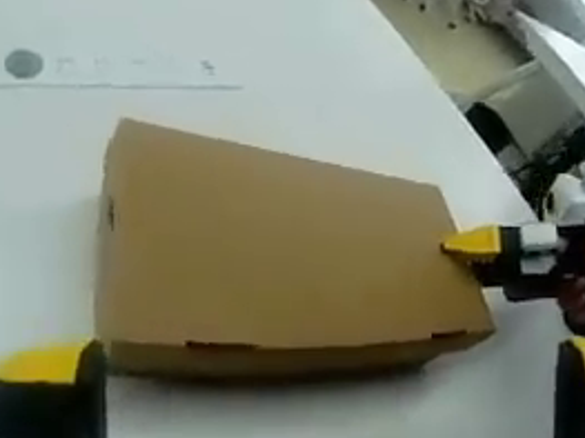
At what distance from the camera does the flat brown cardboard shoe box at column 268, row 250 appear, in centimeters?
Depth: 30.1 centimeters.
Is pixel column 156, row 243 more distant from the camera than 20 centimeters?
yes
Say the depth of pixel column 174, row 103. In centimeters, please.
It's roughly 46.2 centimeters from the lens.
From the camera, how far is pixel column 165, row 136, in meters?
Close to 0.309 meters.
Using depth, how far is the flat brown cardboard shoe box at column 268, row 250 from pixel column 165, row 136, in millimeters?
Just about 103 millimeters.
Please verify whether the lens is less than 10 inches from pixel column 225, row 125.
no
